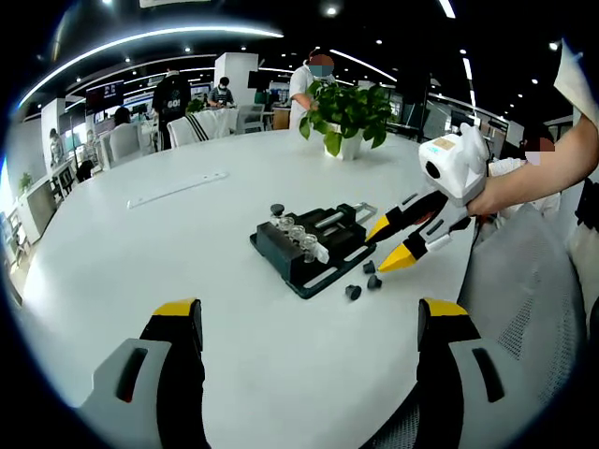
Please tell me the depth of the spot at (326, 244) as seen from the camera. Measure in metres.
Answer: I'd estimate 0.245 metres.
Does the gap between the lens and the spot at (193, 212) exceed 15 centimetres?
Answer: Yes.
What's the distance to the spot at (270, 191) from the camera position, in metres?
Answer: The spot at (270, 191) sits about 0.444 metres away.
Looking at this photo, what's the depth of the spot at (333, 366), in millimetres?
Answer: About 147 millimetres from the camera.
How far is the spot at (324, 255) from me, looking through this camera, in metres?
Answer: I'd estimate 0.226 metres.
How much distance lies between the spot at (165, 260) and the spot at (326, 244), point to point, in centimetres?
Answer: About 23.8 centimetres.
